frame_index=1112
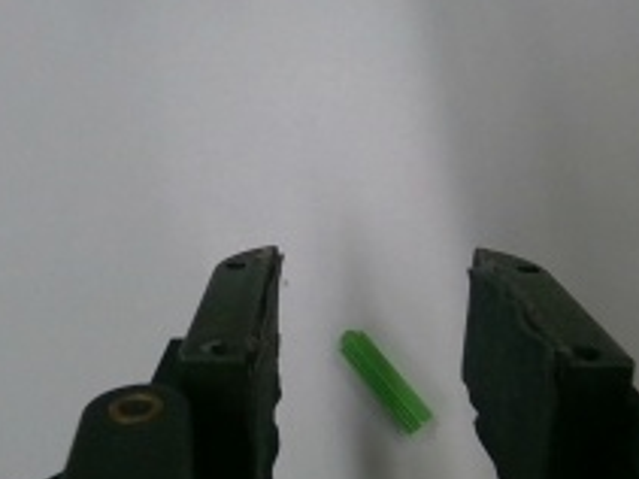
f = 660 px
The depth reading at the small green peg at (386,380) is 14.3 cm.
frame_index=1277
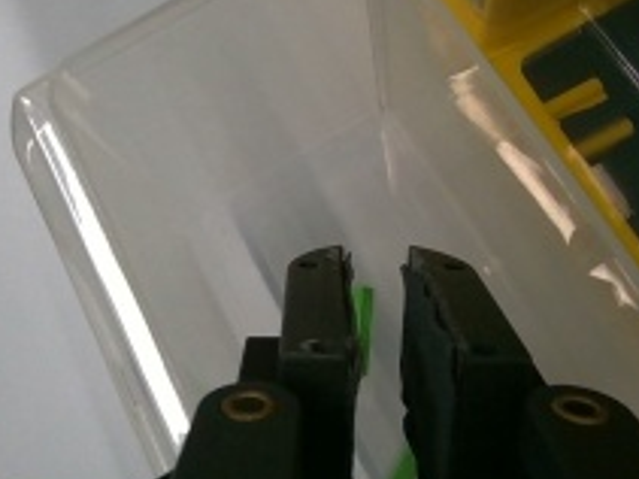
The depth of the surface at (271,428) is 6.5 cm.
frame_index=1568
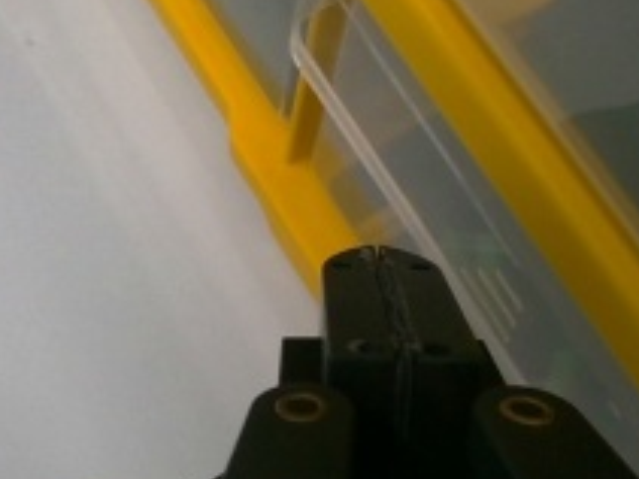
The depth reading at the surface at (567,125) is 8.3 cm.
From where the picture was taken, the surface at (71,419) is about 17.8 cm away.
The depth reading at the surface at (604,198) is 8.2 cm.
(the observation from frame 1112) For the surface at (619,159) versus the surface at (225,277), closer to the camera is the surface at (225,277).
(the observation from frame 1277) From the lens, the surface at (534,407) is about 6.8 cm away.
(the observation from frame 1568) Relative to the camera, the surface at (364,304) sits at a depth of 9.4 cm.
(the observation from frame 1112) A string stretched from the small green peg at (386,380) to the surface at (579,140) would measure 7.5 cm.
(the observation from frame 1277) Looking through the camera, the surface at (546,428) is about 6.4 cm away.
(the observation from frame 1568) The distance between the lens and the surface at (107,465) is 17.6 cm.
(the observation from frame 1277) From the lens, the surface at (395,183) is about 21.2 cm away.
